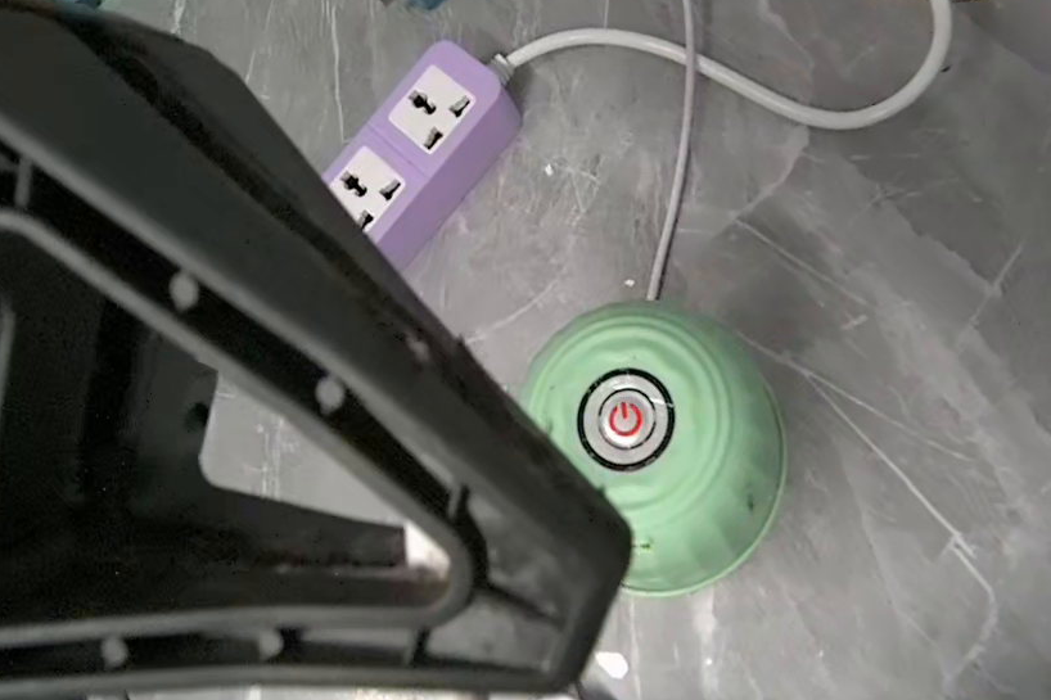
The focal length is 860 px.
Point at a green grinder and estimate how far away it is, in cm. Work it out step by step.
Location: (649, 396)
Endpoints: (598, 309), (739, 565)
Size in the image = √((739 - 598)² + (565 - 309)²) = 292 px
Physical size ≈ 8.6 cm
Depth = focal length · physical size / size in the image = 860 · 8.6 / 292 = 25.3 cm
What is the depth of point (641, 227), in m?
0.400
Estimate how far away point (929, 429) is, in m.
0.337
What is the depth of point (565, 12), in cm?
44.6
